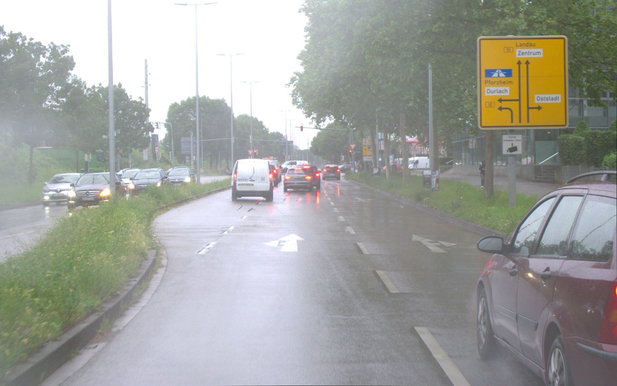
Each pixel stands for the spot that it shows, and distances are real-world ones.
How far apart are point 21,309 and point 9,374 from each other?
3.73 feet

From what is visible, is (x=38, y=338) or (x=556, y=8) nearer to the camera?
(x=38, y=338)

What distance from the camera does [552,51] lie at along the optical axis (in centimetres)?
3182

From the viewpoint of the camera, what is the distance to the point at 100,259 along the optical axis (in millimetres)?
11898

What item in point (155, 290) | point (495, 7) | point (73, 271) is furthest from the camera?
point (495, 7)

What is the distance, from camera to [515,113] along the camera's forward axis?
1254 inches

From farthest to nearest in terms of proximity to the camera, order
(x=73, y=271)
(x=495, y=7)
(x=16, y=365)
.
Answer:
(x=495, y=7) > (x=73, y=271) > (x=16, y=365)

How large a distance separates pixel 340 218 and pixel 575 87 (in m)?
7.77

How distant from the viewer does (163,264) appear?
641 inches

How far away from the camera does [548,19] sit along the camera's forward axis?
109ft

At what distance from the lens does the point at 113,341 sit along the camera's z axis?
9.77 meters

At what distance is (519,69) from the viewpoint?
31811 millimetres

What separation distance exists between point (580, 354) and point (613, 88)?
106 ft

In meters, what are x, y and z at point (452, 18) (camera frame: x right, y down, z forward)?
(4.64, -5.37, 34.93)

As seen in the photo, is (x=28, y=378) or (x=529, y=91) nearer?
(x=28, y=378)

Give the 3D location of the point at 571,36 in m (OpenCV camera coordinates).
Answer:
(7.66, -4.36, 31.77)

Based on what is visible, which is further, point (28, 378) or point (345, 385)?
point (345, 385)

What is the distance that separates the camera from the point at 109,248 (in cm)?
1431

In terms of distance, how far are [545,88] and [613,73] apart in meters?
6.41

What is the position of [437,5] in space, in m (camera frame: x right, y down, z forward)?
(4.63, -6.45, 38.98)

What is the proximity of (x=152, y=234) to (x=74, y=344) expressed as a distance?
375 inches

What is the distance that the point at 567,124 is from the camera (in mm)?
31834

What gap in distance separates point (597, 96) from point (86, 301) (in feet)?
104
